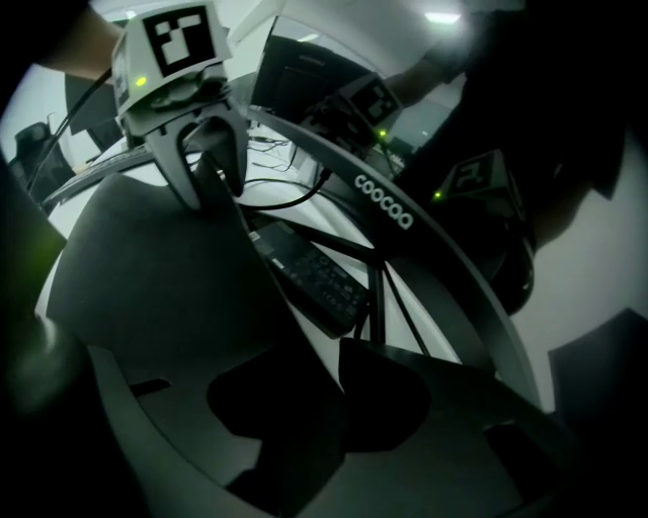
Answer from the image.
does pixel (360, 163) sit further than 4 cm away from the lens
Yep
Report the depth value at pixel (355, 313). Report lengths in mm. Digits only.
132
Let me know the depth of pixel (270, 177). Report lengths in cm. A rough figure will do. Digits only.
28
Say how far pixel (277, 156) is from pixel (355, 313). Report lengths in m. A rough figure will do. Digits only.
0.43
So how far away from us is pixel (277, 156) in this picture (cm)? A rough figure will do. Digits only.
36
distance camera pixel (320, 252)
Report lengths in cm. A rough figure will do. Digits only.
16
